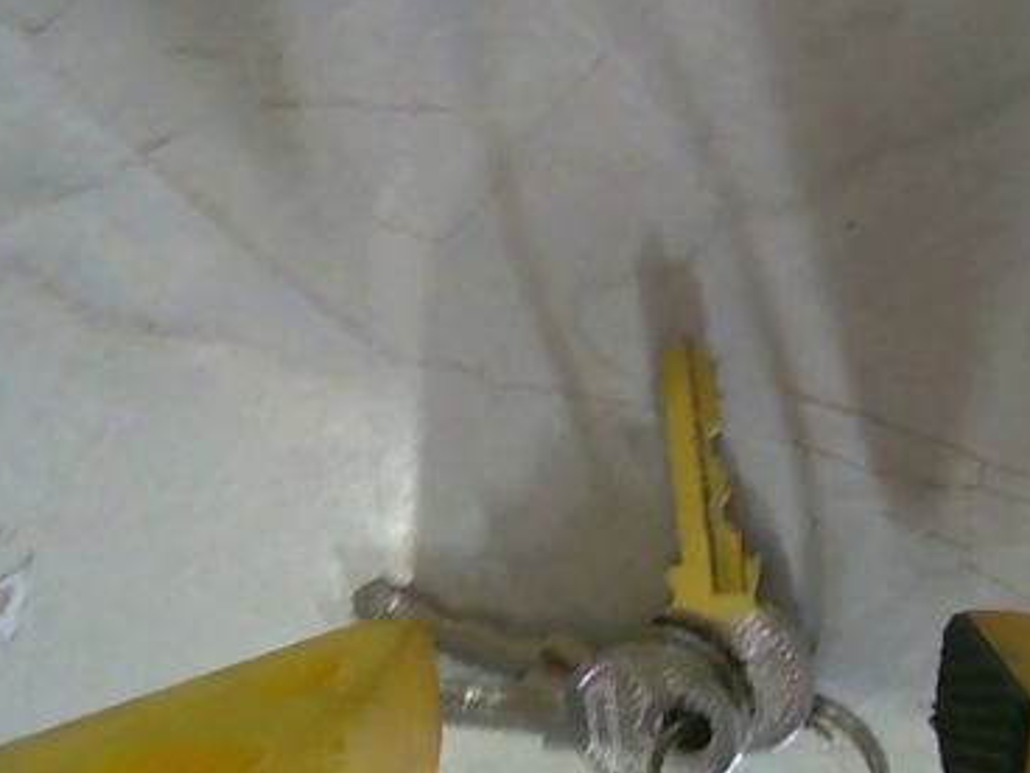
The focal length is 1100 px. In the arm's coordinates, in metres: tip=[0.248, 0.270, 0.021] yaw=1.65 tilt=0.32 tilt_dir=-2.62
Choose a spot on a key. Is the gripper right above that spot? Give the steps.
Key: at (715, 583)
Going straight down, the gripper lands at: (700, 638)
Error right in the image ~ 0.001 m
Error up in the image ~ 0.006 m
Image right, in the arm's axes = (cos(yaw), sin(yaw)) = (cos(1.65), sin(1.65)) = (-0.079, 0.997)
Image up, in the arm's axes = (-sin(yaw), cos(yaw)) = (-0.997, -0.079)
Move = error right * image right + error up * image up = 0.001 * (-0.079, 0.997) + 0.006 * (-0.997, -0.079) = (-0.006, 0.001) m
New position = tip + move = (0.248, 0.270) + (-0.006, 0.001) = (0.242, 0.271) m
Length of the move = sqrt((-0.006)**2 + 0.001**2) = 0.006 m
Lined up (within 0.02 m)? 0.006 < 0.02, so yes
